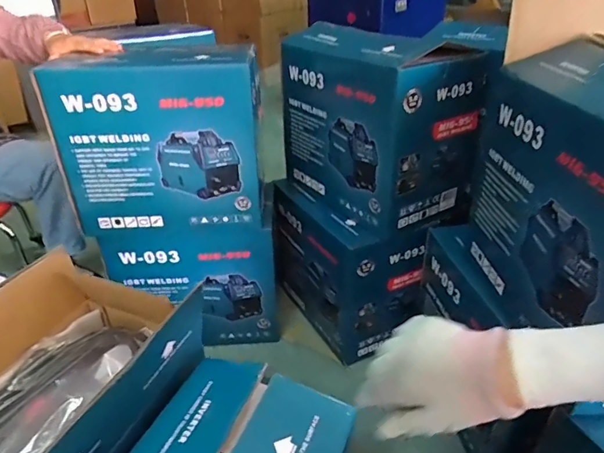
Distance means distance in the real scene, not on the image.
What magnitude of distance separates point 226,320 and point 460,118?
72.0 cm

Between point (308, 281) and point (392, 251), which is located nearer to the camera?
point (392, 251)

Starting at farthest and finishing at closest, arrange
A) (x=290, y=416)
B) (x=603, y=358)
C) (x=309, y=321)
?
(x=309, y=321)
(x=290, y=416)
(x=603, y=358)

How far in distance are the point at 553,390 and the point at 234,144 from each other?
2.287 ft

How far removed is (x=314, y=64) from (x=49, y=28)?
1.905ft

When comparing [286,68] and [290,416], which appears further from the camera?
[286,68]

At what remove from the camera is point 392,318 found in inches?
42.29

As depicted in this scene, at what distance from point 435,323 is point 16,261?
4.551 ft

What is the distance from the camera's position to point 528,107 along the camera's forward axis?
62.4cm

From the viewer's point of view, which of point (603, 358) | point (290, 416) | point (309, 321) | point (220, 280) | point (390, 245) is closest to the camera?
point (603, 358)

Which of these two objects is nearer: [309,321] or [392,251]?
[392,251]

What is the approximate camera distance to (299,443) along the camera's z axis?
53.7 cm

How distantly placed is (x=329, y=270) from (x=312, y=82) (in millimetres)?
428

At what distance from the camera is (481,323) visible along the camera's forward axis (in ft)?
2.536

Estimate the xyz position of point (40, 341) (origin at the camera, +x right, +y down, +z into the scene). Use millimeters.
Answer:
(-411, 181, 692)

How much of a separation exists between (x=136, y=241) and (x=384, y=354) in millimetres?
743

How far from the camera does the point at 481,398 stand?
346 mm

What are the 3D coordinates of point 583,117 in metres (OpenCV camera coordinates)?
(0.321, -0.125, 0.501)

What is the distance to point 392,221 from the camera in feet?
3.039

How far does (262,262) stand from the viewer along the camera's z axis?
103.5cm

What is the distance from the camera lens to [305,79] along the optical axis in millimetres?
1001

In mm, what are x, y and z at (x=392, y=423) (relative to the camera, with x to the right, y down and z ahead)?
(77, 167, 373)

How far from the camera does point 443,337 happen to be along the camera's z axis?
0.376 m
